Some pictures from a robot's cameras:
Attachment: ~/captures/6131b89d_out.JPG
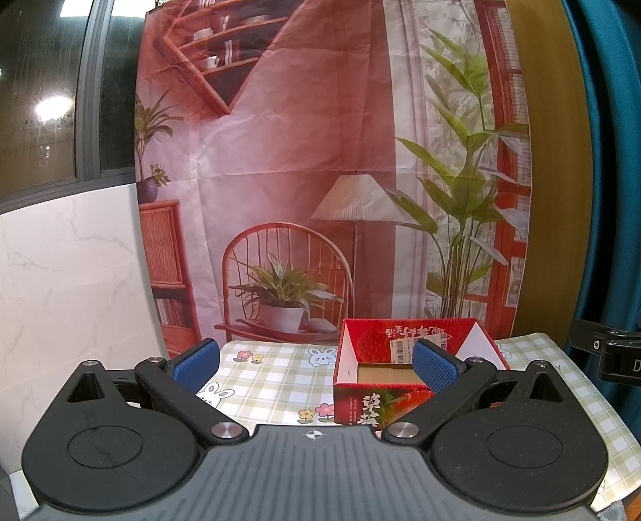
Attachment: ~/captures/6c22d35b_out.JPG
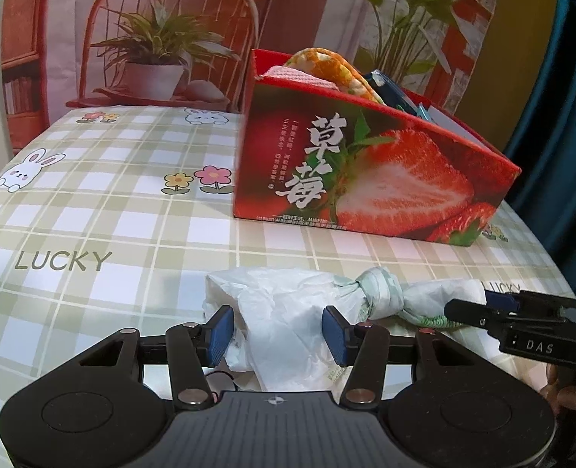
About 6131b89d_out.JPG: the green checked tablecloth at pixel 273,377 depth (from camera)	651 mm
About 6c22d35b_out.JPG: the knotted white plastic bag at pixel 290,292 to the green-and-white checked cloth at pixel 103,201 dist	204 mm
